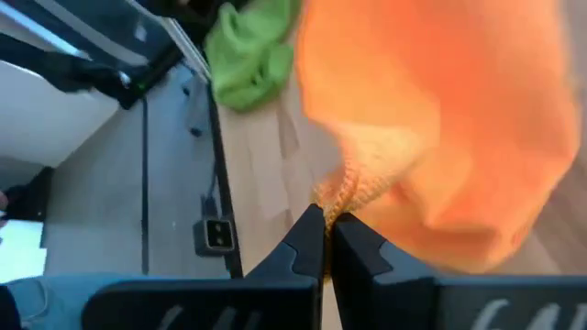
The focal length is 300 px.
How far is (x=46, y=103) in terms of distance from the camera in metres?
2.653

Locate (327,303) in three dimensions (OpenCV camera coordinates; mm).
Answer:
(35, 150, 322)

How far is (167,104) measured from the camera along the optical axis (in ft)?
8.050

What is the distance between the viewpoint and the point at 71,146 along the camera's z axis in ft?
9.916

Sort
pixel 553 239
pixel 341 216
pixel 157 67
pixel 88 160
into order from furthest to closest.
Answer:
pixel 88 160 → pixel 157 67 → pixel 553 239 → pixel 341 216

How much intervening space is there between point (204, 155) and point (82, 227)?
1544 millimetres

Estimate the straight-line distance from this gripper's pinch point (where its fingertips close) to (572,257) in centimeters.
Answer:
24.4

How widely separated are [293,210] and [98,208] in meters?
2.735

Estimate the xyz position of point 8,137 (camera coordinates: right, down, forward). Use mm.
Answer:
(-2629, -259, 2699)

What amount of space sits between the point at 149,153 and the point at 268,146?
222.4cm

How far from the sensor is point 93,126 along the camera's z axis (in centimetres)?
299.8

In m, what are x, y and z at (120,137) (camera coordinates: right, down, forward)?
(-1.629, -0.272, 2.751)

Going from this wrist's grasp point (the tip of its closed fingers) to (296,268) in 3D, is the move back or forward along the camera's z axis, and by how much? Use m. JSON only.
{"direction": "back", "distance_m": 0.048}

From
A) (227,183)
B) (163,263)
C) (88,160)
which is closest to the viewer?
(227,183)

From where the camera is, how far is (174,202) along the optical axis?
77.45 inches

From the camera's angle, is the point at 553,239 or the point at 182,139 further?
the point at 182,139

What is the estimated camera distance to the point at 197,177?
1.916 meters

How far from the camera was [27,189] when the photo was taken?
2.984 metres

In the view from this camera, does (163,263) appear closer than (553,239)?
No

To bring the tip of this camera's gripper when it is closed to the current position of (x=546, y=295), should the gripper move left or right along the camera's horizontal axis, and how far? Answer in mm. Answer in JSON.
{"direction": "right", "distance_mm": 19}

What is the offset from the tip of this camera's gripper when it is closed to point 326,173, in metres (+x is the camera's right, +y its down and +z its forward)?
(0.028, -0.009, 0.267)

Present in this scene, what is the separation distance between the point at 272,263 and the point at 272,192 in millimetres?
353

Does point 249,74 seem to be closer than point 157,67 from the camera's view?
Yes

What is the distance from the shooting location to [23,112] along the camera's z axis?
2620 millimetres

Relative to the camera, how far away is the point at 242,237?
0.416 metres

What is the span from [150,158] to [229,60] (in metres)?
2.092

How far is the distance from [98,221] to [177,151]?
101.2cm
